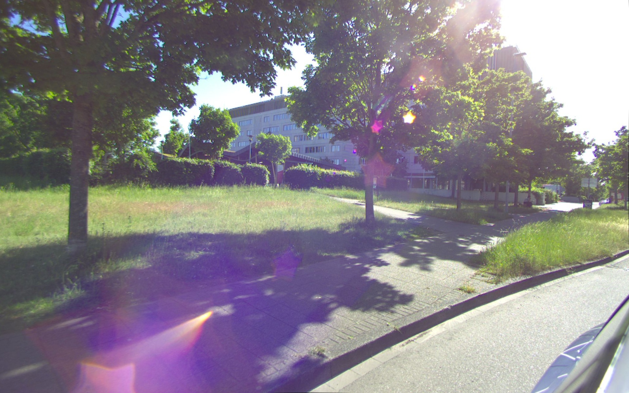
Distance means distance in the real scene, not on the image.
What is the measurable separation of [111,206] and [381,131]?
388 inches

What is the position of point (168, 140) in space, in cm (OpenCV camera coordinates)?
(-1321, -468, 3040)

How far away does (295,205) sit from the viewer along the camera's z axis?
1650 cm

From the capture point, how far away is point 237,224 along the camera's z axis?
32.4 ft

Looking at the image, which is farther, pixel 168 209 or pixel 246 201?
pixel 246 201

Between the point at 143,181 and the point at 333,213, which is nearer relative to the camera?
the point at 333,213

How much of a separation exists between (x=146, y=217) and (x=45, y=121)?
21.7m

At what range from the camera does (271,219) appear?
11307 millimetres

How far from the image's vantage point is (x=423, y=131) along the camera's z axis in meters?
9.80

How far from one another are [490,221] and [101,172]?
67.3ft

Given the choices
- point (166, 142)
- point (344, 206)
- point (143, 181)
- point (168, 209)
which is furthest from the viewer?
point (166, 142)

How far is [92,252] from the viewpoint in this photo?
4.75m

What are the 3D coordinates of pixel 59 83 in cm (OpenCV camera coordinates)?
(-318, -133, 412)

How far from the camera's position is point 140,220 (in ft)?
32.1

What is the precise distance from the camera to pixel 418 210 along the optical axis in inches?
706

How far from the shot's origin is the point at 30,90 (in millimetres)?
5715

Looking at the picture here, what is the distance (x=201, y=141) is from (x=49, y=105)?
1163cm

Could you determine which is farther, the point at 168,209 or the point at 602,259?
the point at 168,209

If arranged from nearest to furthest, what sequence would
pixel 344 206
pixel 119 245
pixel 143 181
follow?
pixel 119 245 < pixel 344 206 < pixel 143 181

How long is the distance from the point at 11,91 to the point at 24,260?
2792 millimetres

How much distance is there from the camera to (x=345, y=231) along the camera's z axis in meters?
9.18

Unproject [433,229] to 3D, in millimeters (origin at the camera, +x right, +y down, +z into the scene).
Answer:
(4236, 1222, 11160)

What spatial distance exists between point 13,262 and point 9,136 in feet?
123
